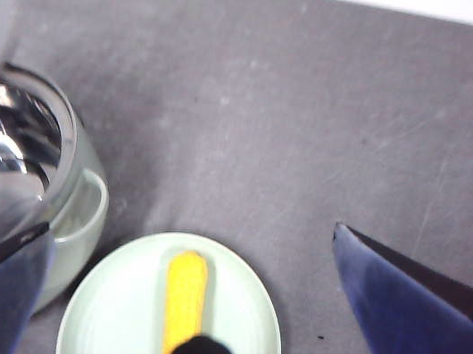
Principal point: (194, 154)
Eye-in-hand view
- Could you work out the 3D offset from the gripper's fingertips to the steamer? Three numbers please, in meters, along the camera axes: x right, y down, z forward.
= [-0.099, 0.013, 0.206]
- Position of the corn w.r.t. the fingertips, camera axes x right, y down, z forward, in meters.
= [-0.008, 0.102, 0.232]
